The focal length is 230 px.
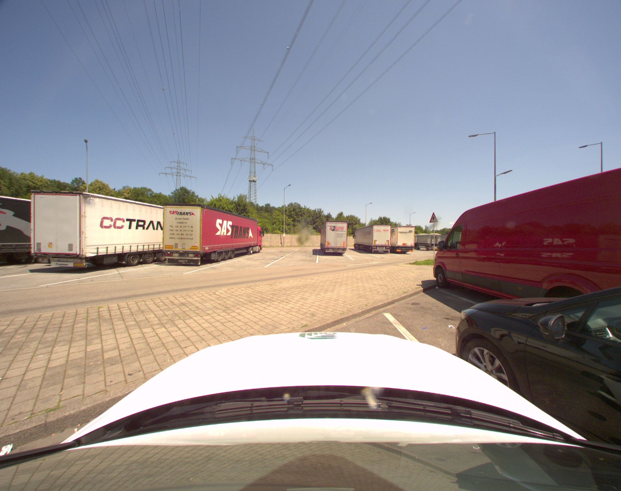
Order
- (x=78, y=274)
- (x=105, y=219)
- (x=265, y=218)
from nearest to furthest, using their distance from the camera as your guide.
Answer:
(x=78, y=274) → (x=105, y=219) → (x=265, y=218)

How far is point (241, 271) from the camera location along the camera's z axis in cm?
1336

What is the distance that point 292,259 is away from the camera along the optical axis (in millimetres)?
21948

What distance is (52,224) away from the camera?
11427 millimetres

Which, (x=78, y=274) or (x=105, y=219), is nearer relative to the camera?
(x=78, y=274)

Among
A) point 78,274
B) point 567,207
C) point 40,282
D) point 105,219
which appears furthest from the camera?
point 105,219

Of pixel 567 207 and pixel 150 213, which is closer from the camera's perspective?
pixel 567 207

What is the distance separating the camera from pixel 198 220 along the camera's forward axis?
48.6ft

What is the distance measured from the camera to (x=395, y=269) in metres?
12.4

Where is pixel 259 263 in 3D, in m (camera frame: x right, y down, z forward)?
(-4.20, 1.47, 17.51)

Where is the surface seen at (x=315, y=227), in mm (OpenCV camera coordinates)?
(264, -4235, 59320)

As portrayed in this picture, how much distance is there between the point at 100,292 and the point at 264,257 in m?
15.4

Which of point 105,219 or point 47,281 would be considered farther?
point 105,219

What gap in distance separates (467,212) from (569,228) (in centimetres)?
307

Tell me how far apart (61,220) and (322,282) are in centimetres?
1333

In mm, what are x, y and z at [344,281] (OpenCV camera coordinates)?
(1104, 1353, 8512)

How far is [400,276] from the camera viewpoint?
9830 mm

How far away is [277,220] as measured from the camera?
168ft

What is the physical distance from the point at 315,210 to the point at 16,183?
310 feet

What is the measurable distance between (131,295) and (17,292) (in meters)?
4.37

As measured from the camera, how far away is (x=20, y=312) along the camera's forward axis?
5.12 meters

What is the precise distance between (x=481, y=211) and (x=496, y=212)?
0.58 m

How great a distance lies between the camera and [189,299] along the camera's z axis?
584 cm
